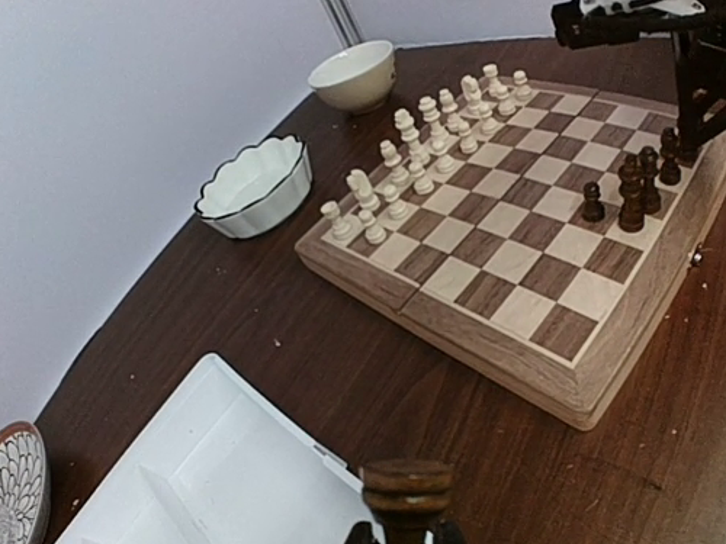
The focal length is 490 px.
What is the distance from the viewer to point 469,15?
66.7 centimetres

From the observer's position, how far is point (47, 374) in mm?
518

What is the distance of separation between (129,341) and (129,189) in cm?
20.6

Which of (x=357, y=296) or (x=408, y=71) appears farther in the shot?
(x=408, y=71)

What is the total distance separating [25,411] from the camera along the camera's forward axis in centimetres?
49.6

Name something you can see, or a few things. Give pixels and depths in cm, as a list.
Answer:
- white tray [183, 508]: 30.8 cm

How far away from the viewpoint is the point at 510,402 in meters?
0.273

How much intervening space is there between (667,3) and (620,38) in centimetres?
3.7

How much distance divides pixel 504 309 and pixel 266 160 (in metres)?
0.386

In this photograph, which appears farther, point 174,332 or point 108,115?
point 108,115

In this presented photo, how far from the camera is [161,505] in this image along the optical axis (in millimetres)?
284

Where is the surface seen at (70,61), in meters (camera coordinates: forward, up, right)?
(0.488, 0.256, -0.359)

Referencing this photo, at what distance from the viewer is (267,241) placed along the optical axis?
1.634 ft

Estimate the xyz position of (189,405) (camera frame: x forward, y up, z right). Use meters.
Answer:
(0.338, -0.097, -0.130)

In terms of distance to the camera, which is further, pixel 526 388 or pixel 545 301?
pixel 545 301

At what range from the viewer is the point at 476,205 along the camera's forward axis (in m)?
0.360

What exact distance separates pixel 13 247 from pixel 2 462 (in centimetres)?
24.6

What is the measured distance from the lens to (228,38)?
0.648 meters
